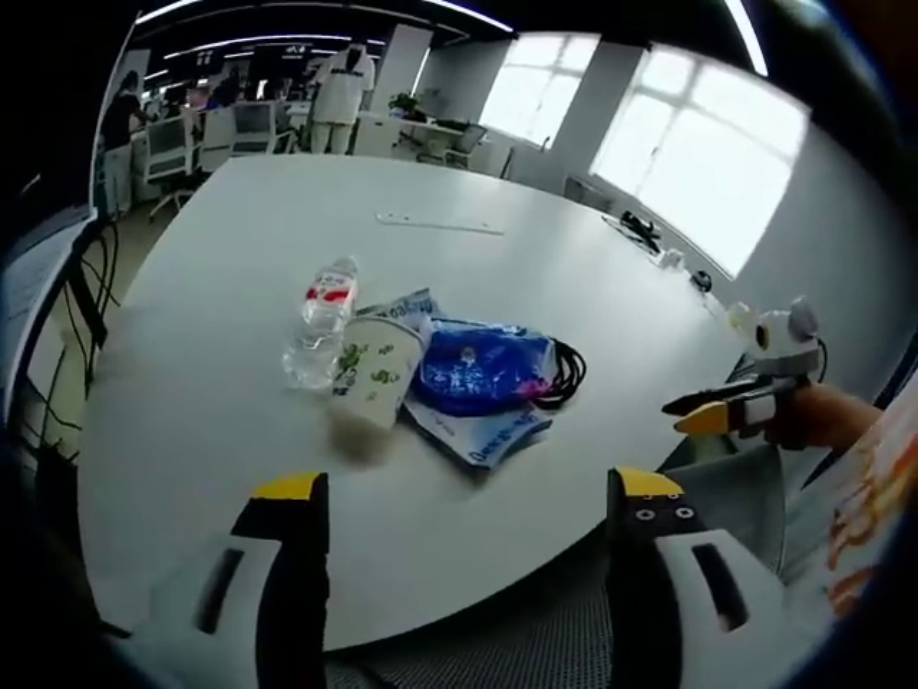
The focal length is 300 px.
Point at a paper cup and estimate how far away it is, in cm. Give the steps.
Position in the image: (377, 365)
Edge pixels: (339, 361), (412, 377)
Span in the image = √((412 − 339)² + (377 − 361)²) = 75 px
Real span ≈ 5.8 cm
Depth = focal length × real span ÷ span in the image = 300 × 5.8 ÷ 75 = 23.2 cm
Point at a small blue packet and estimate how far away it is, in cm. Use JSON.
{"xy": [479, 441], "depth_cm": 25.5}
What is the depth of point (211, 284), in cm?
28.1
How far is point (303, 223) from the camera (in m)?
0.445
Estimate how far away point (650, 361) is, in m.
0.488
